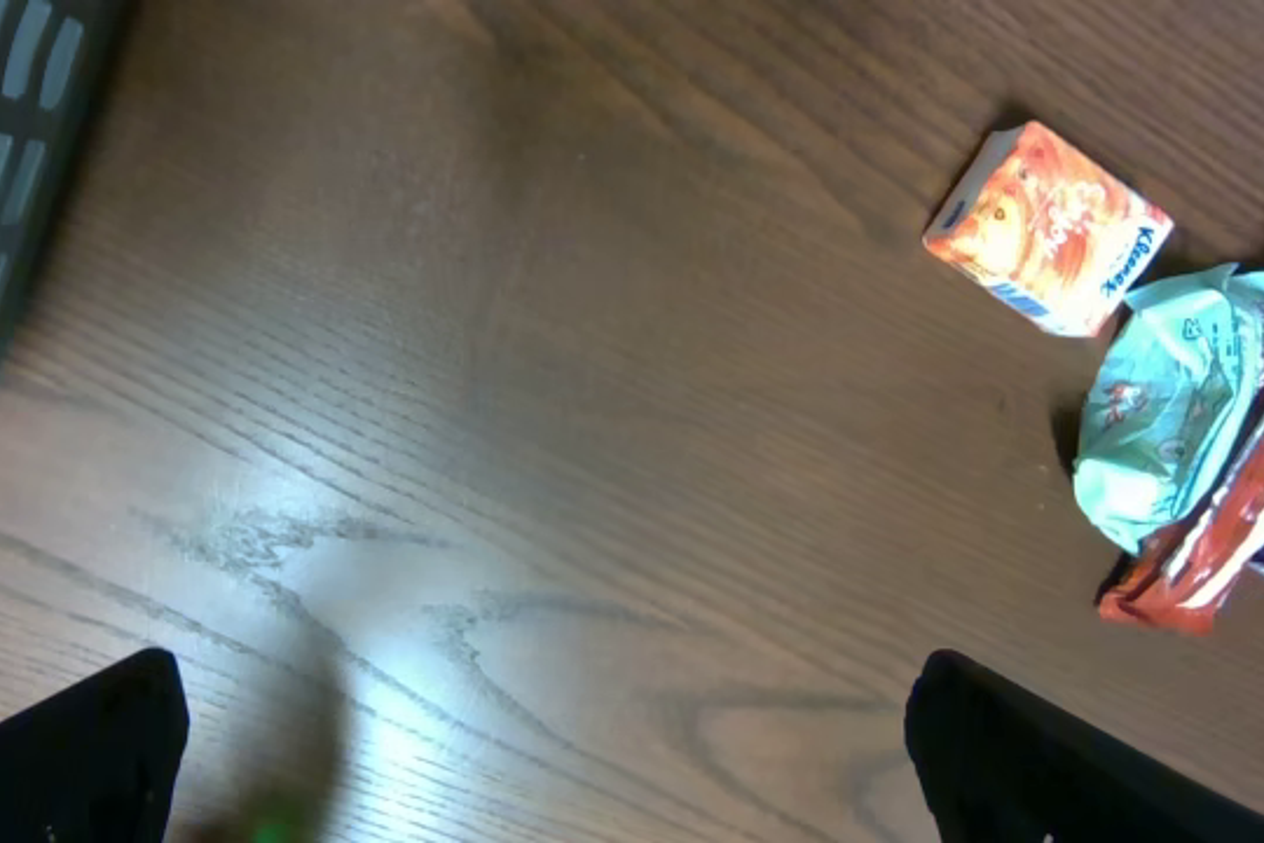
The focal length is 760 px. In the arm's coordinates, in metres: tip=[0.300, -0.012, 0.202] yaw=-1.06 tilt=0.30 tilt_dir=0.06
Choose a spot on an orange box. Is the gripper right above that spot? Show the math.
Orange box: at (1045, 230)
Going straight down, the gripper lands at: (469, 405)
Gap right in the picture: about 0.214 m
Gap up in the picture: about 0.071 m
Picture right, in the arm's axes = (cos(yaw), sin(yaw)) = (cos(-1.06), sin(-1.06)) = (0.489, -0.872)
Picture up, in the arm's axes = (-sin(yaw), cos(yaw)) = (0.872, 0.489)
Move = gap right * picture right + gap up * picture up = 0.214 * (0.489, -0.872) + 0.071 * (0.872, 0.489) = (0.167, -0.152) m
New position = tip + move = (0.300, -0.012) + (0.167, -0.152) = (0.467, -0.164) m
Distance to move = sqrt(0.167^2 + (-0.152)^2) = 0.226 m
Lined up (within 0.02 m)? 0.226 >= 0.02, so no
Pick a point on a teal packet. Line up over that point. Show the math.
Teal packet: at (1180, 378)
Going straight down, the gripper lands at: (469, 405)
Gap right in the picture: about 0.281 m
Gap up in the picture: about 0.015 m
Picture right, in the arm's axes = (cos(yaw), sin(yaw)) = (cos(-1.06), sin(-1.06)) = (0.489, -0.872)
Picture up, in the arm's axes = (-sin(yaw), cos(yaw)) = (0.872, 0.489)
Move = gap right * picture right + gap up * picture up = 0.281 * (0.489, -0.872) + 0.015 * (0.872, 0.489) = (0.150, -0.238) m
New position = tip + move = (0.300, -0.012) + (0.150, -0.238) = (0.450, -0.250) m
Distance to move = sqrt(0.150^2 + (-0.238)^2) = 0.281 m
Already lined up (within 0.02 m)? 0.281 >= 0.02, so no
